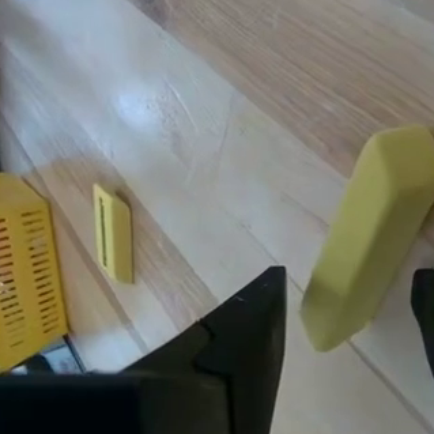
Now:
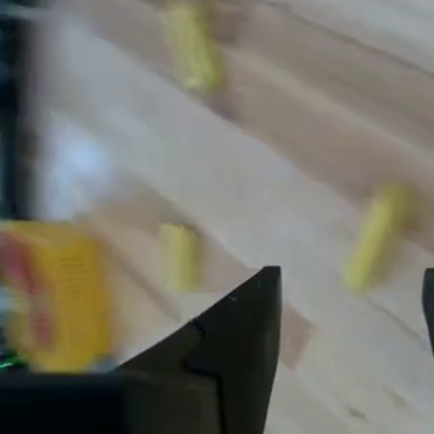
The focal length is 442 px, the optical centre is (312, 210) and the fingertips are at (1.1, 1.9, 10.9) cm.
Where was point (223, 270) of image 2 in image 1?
[159, 252]
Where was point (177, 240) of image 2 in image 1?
[108, 210]
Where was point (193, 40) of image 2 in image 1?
out of view
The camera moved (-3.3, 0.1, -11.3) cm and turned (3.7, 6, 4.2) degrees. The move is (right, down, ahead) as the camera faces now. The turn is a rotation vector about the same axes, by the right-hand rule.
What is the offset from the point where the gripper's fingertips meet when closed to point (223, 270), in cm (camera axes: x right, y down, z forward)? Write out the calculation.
Match in image 1: (159, 252)
Lens distortion: small
Without the rotation = (159, 252) rotated by (-3.7, -6, -4.2) degrees = (108, 297)
Parallax in x = 108 − 223 = -115 px
Pixels from centre = 108 − 312 = -204 px
Depth = (focal length × move right − pixels from centre × move ahead) / parallax = (442 × (-3.3) − (-204) × (-11.3)) / (-115) = (-1458.6 − 2305.2) / (-115) = -3763.8 / (-115) = 32.7 cm
Right of the camera = (x − centre x) × depth / focal length = (223 − 312) × 32.7 / 442 = -6.6 cm
Down from the camera = (y − centre y) × depth / focal length = (270 − 210) × 32.7 / 442 = 4.4 cm
Offset = (right, down, depth) − fingertips = (-6.6, 4.4, 32.7) − (1.1, 1.9, 10.9) = (-7.7, 2.5, 21.8) cm
Between the fingers? no
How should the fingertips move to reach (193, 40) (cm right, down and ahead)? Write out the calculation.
Match in image 1: out of view, so can't triangulate
Estimated depth ≈ 27.8 cm
Right of the camera = (x − centre x) × depth / focal length = (193 − 312) × 27.8 / 442 = -7.5 cm
Down from the camera = (y − centre y) × depth / focal length = (40 − 210) × 27.8 / 442 = -10.7 cm
Offset = (right, down, depth) − fingertips = (-7.5, -10.7, 27.8) − (1.1, 1.9, 10.9) = (-8.6, -12.6, 16.9) cm
Between the fingers? no
